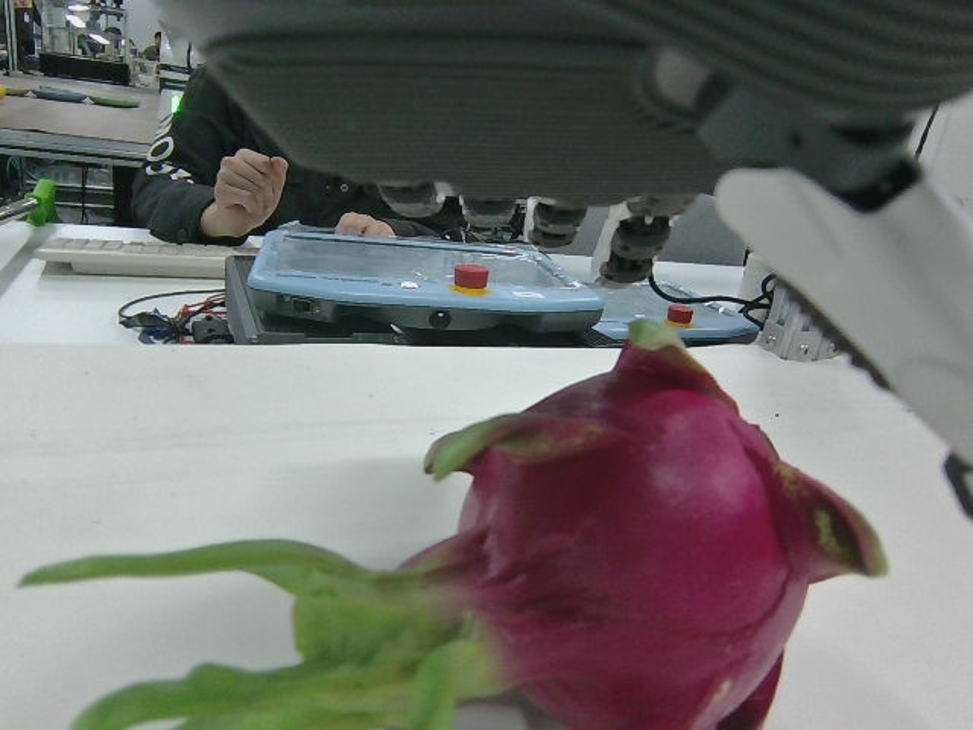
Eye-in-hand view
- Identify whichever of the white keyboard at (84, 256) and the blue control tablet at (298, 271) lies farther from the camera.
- The white keyboard is the farther one.
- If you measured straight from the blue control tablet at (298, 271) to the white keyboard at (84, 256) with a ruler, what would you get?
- Roughly 14.8 inches.
